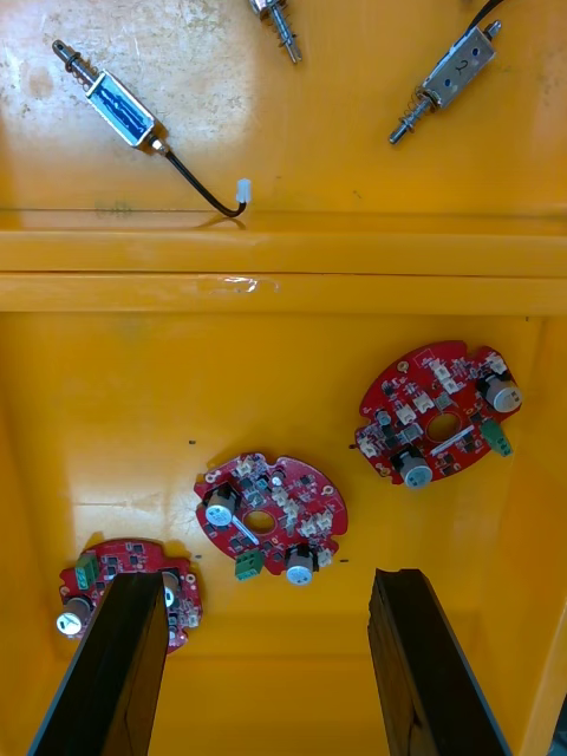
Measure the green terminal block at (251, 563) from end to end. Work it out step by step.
True size ~ 1.8 cm
Edges: (235, 569), (262, 560)
Apparent size = sqrt((262 - 235)**2 + (569 - 560)**2) = 28 px
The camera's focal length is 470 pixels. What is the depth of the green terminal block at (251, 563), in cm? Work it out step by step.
Distance from the camera = focal length * true size / apparent size = 470 * 1.8 / 28 = 30.2 cm
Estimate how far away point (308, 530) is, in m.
0.273
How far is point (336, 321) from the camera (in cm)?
24.7
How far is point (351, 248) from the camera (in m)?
0.172
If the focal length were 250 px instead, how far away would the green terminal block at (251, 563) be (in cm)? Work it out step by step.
Distance from the camera = focal length * true size / apparent size = 250 * 1.8 / 28 = 16.1 cm
